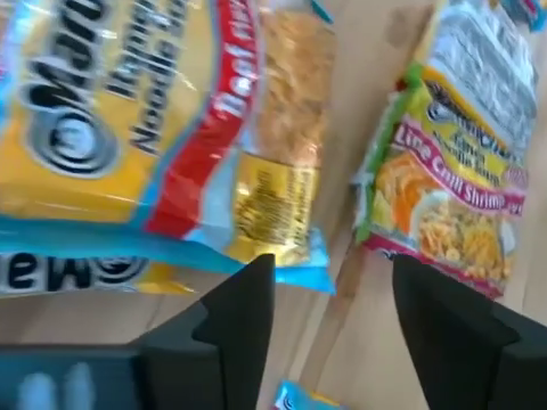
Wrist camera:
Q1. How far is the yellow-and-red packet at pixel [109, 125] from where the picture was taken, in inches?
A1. 4.4 in, roughly.

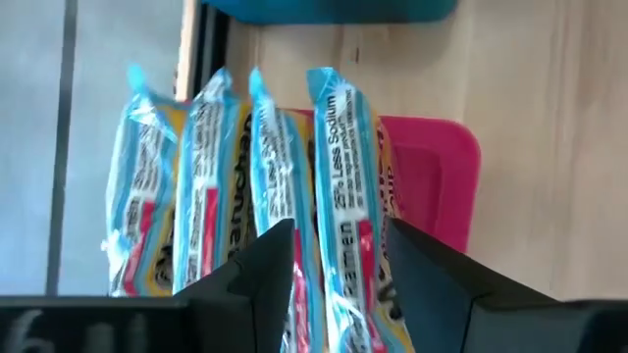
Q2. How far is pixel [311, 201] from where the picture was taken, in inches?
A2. 4.8 in, roughly.

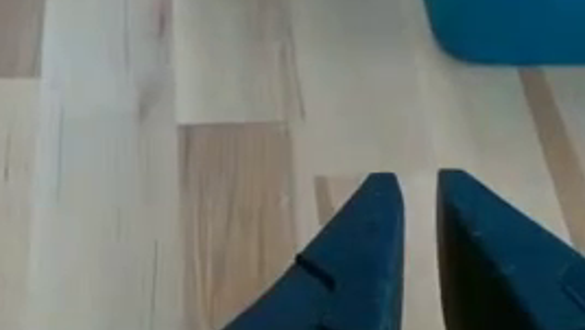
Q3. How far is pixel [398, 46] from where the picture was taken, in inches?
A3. 10.7 in, roughly.

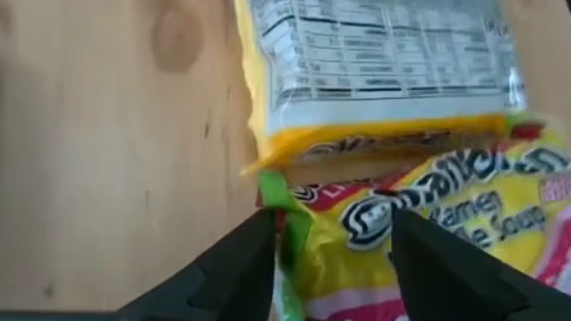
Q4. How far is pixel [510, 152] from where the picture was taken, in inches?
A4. 5.4 in, roughly.

